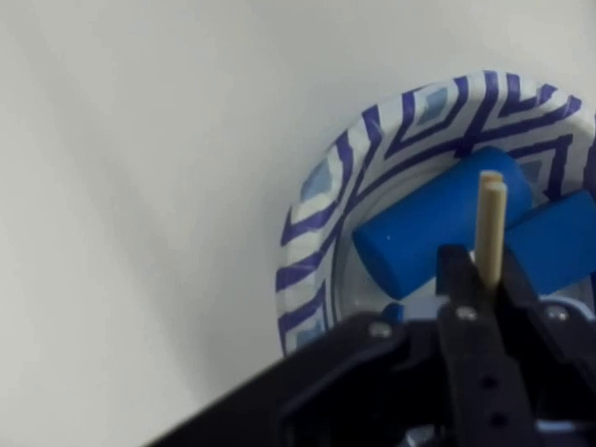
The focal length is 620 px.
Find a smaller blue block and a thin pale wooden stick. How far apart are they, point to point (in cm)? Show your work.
Smaller blue block: pixel (560, 240), depth ≈ 21.9 cm
Thin pale wooden stick: pixel (493, 257), depth ≈ 15.3 cm
Difference across the image ≈ 3.8 cm
Depth difference = 21.9 - 15.3 = 6.6 cm
Total distance = √(difference across the image² + depth difference²) = √(3.8² + 6.6²) = 7.6 cm
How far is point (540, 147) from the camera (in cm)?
22.4
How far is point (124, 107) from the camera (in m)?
0.215
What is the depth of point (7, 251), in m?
0.201
